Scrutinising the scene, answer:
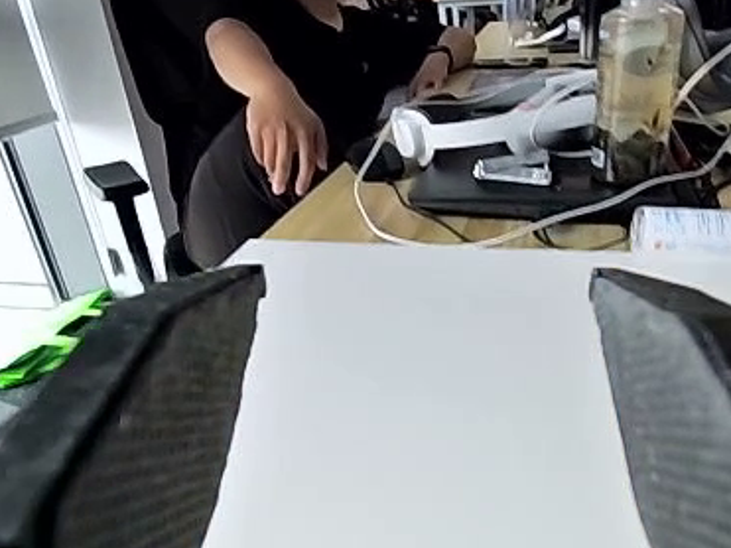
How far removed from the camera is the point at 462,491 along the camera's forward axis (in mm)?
294

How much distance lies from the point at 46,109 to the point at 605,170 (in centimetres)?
151.9

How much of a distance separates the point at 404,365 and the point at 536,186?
305mm

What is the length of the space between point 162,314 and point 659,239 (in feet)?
1.557

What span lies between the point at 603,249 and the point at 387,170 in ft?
1.050

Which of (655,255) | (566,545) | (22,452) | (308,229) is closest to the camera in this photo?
(22,452)

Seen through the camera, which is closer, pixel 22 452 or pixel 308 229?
pixel 22 452

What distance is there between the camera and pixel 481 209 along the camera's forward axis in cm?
60.6

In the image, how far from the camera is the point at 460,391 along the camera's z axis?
36.6cm

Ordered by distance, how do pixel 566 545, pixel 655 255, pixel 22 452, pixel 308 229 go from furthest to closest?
pixel 308 229, pixel 655 255, pixel 566 545, pixel 22 452

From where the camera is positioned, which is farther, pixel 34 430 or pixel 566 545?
pixel 566 545

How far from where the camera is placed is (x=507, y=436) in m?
0.323

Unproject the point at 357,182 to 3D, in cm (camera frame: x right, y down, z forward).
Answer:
(-0.9, -11.5, 74.9)

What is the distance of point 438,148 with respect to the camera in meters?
0.698

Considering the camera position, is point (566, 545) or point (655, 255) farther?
point (655, 255)

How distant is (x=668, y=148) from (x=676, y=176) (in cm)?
6.4

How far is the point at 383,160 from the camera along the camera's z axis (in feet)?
2.543

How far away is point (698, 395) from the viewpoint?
0.062 m

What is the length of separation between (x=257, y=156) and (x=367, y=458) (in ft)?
2.123

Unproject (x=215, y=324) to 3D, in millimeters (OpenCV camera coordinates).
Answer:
(-20, 7, 85)

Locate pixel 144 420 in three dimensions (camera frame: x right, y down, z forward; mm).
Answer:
(-23, 16, 67)

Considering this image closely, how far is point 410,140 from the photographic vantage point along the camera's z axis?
28.76 inches

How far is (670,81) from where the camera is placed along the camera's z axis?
504 mm
